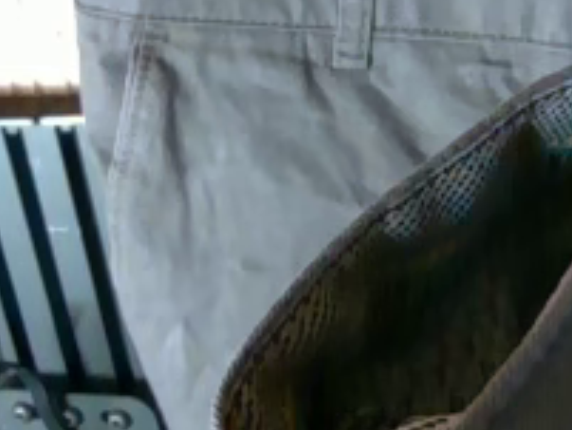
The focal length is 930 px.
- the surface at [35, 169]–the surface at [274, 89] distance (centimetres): 9
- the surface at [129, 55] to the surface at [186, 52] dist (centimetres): 2
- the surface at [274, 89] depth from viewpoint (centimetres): 28
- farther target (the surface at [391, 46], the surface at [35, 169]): surface at [35, 169]
